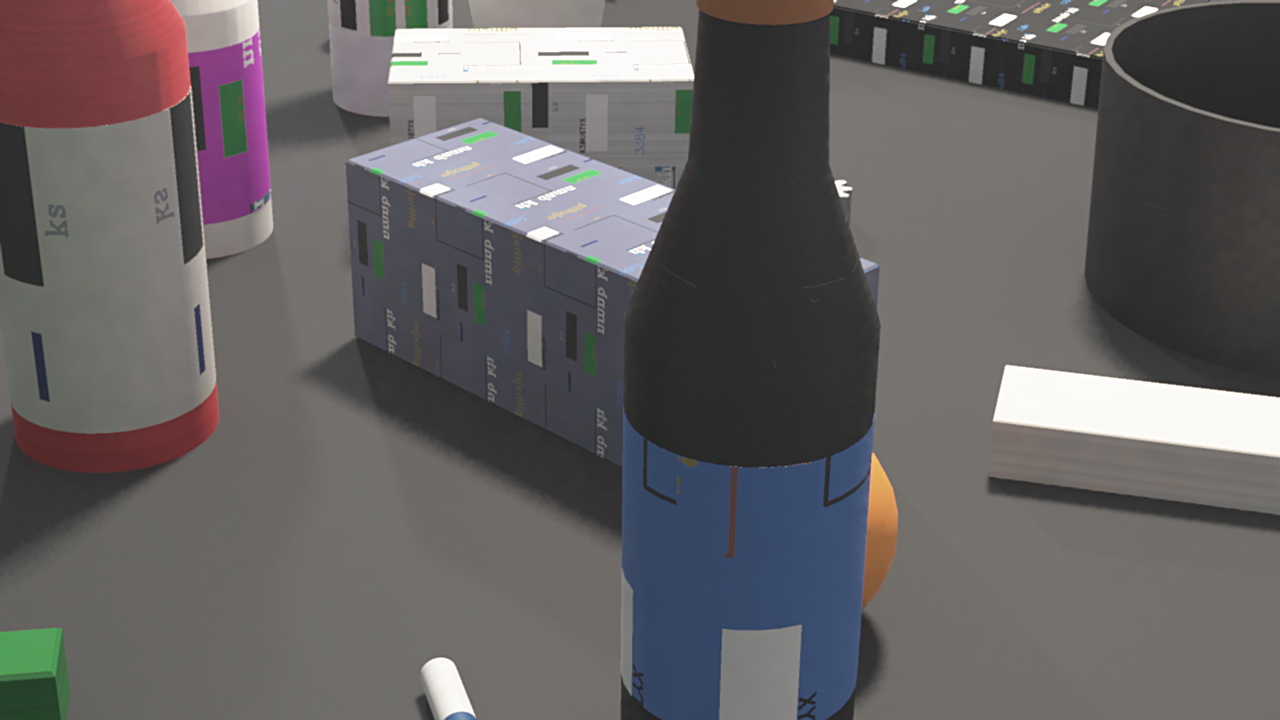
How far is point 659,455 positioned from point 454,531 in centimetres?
20.0

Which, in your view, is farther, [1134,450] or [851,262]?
[1134,450]

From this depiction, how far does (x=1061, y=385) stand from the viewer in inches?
28.41

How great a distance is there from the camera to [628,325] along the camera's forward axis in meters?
0.488

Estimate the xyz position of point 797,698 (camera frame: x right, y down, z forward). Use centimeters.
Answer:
(3.8, 8.2, 50.9)

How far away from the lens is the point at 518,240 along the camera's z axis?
711 mm

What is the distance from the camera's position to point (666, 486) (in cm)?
48.8

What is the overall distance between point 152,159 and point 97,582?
134mm

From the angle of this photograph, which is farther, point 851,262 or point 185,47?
point 185,47

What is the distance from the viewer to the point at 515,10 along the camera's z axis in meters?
1.050

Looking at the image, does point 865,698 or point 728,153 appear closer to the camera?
point 728,153

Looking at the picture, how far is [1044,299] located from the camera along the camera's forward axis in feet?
2.749

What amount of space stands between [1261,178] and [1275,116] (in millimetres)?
164

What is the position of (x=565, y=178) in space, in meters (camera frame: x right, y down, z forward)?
(-0.027, -0.065, 0.753)

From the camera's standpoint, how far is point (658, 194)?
74.1cm

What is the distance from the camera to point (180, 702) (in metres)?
0.588

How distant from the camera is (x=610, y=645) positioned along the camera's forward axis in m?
0.616

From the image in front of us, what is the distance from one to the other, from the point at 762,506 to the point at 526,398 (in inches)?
10.38

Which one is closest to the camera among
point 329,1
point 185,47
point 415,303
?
point 185,47

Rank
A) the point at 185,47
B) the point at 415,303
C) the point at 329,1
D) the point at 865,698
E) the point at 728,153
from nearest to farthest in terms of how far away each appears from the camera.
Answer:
the point at 728,153, the point at 865,698, the point at 185,47, the point at 415,303, the point at 329,1

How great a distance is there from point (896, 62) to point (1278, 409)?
43.1cm

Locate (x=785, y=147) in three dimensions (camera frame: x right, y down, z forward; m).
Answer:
(0.032, -0.046, 0.459)

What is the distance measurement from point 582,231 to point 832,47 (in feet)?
1.437
